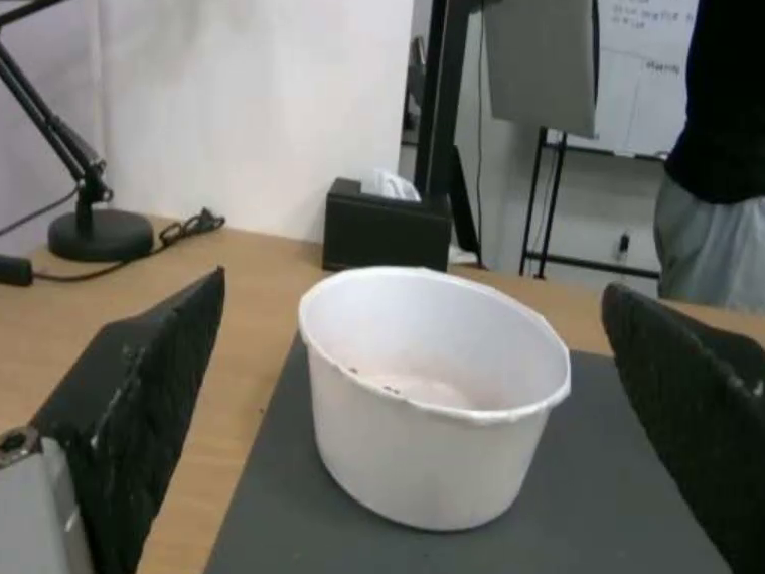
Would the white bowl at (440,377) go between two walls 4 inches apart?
No
